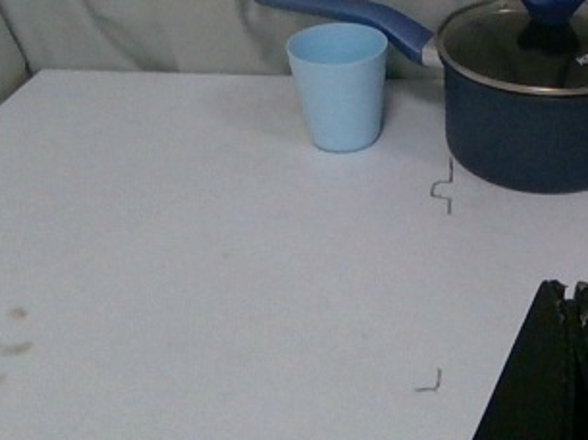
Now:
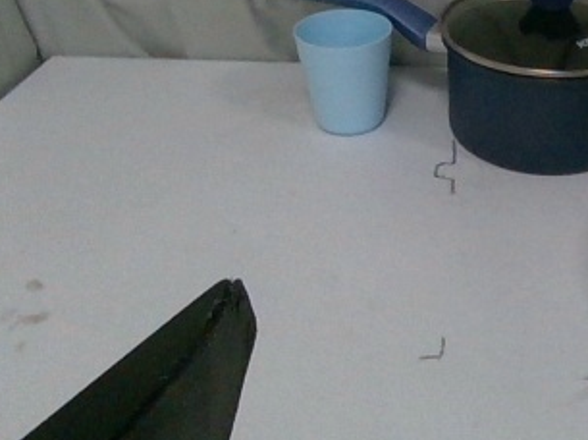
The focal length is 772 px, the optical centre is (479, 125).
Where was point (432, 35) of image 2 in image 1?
[429, 50]
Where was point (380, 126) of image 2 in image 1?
[376, 142]
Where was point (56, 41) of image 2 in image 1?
[45, 55]
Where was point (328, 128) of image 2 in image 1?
[322, 145]
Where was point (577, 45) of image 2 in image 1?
[577, 61]
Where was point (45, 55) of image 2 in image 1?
[33, 68]
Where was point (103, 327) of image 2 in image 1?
[87, 357]
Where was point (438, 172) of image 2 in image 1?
[435, 191]
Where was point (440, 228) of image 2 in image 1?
[436, 251]
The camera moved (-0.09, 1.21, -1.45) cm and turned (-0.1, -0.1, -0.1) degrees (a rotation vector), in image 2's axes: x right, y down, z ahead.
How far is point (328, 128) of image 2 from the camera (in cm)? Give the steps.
Same point in image 1: (322, 145)
Lens distortion: small
Without the rotation = (322, 145) rotated by (0.1, 0.1, 0.1) degrees = (323, 143)
Parallax in y = 143 - 128 = 15 px
Pixels from centre = 143 - 125 = 18 px
Depth = (focal length * move down - pixels from centre * move ahead) / parallax = (772 * 1.21 - 18 * (-1.45)) / 15 = (934.12 - (-26.1)) / 15 = 960.22 / 15 = 64.0 cm
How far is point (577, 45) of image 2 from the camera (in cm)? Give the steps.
Same point in image 1: (577, 61)
Lens distortion: small
Without the rotation = (577, 61) rotated by (0.1, 0.1, 0.1) degrees = (578, 60)
Parallax in y = 60 - 45 = 15 px
Pixels from centre = 60 - 125 = -65 px
Depth = (focal length * move down - pixels from centre * move ahead) / parallax = (772 * 1.21 - (-65) * (-1.45)) / 15 = (934.12 - 94.25) / 15 = 839.87 / 15 = 56.0 cm
